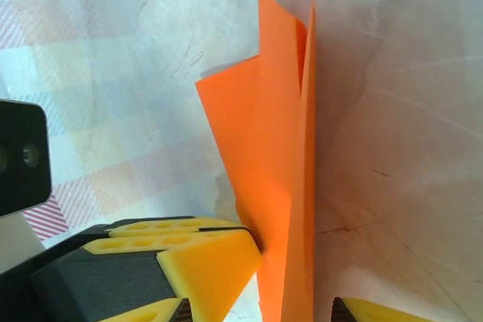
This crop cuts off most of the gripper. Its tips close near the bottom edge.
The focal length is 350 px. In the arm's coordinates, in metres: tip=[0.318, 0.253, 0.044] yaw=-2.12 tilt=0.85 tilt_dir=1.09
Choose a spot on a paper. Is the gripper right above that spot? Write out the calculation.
Paper: pixel (282, 200)
Where the gripper would land: (339, 258)
Gap right in the image ≈ -0.024 m
Gap up in the image ≈ 0.012 m
Image right, in the arm's axes = (cos(yaw), sin(yaw)) = (cos(-2.12), sin(-2.12)) = (-0.522, -0.853)
Image up, in the arm's axes = (-sin(yaw), cos(yaw)) = (0.853, -0.522)
Move = gap right · image right + gap up · image up = -0.024 · (-0.522, -0.853) + 0.012 · (0.853, -0.522) = (0.023, 0.014) m
Goal = tip + move = (0.318, 0.253) + (0.023, 0.014) = (0.341, 0.267) m
Distance to move = √(0.023² + 0.014²) = 0.027 m
Lined up (within 0.02 m)? 0.027 ≥ 0.02, so no
